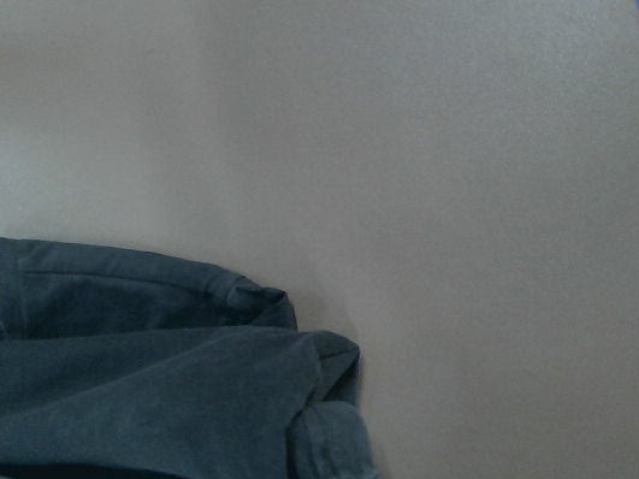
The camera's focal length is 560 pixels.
From the camera's point of view, which is nearer: point (x=60, y=266) or point (x=325, y=99)? -> point (x=325, y=99)
what depth is point (x=438, y=317) at
(in inches) -> approx. 8.8 inches
Which is closer: point (x=48, y=16), point (x=280, y=45)? -> point (x=280, y=45)
depth of point (x=330, y=216)
(in inches) -> approx. 9.6 inches
